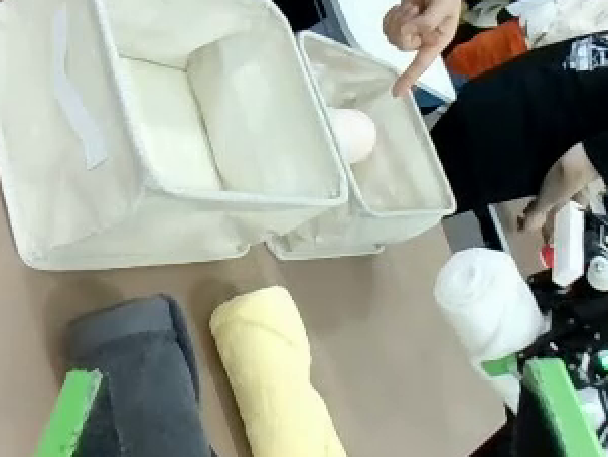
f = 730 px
The distance from the camera to pixel (145, 57) is 26.5in.
Of pixel (13, 236) and pixel (276, 137), the one in front from the camera's view is pixel (13, 236).
Between pixel (166, 121) and pixel (415, 349), the more distant from the lens is pixel (415, 349).
From the viewpoint of this photo, pixel (578, 335) is 23.8in away.
Measured from the camera, pixel (11, 107) is 19.8in away.
